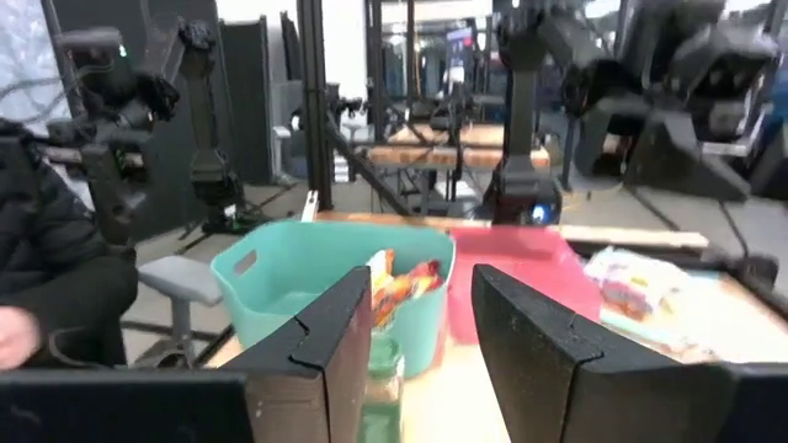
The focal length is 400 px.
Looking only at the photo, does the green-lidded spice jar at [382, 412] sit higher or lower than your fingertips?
Lower

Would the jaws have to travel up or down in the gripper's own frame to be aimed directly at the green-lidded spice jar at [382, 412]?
Down

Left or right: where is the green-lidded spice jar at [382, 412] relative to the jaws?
left

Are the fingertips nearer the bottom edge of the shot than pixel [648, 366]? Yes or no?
No

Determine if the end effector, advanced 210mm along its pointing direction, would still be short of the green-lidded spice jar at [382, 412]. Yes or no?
No

